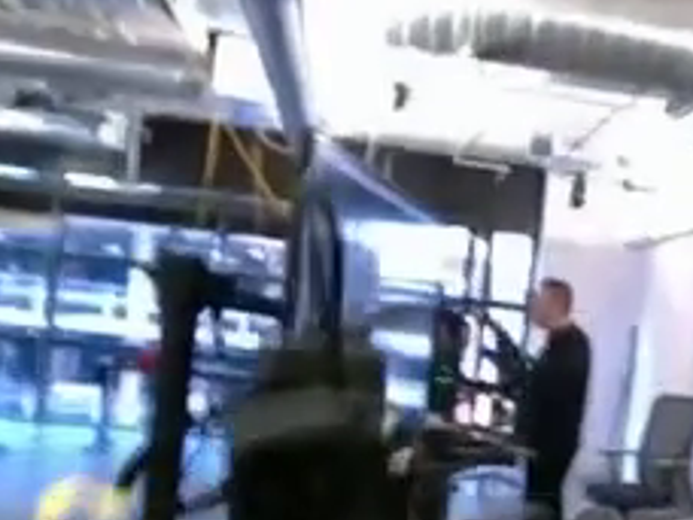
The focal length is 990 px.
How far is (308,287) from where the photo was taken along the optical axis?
1.125 m

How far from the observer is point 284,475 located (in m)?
0.375

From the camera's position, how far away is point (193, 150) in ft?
19.145

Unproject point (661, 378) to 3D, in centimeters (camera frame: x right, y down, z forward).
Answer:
(181.0, 67.4, 545.4)

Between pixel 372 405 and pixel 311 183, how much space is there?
724 millimetres

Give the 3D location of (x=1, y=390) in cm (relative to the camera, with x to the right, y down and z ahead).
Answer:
(-188.0, 74.6, 585.4)

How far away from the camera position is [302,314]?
1.116m

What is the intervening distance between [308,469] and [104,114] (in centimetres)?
574.1

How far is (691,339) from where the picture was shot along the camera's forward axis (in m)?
5.457

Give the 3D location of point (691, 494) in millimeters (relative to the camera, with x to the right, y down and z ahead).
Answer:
(1987, 1347, 5373)

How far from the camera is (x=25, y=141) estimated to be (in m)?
5.932

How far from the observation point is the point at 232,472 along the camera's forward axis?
0.378 meters

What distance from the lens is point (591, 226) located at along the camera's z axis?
5.516 meters

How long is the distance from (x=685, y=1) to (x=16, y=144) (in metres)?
3.681

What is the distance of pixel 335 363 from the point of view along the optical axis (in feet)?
1.434
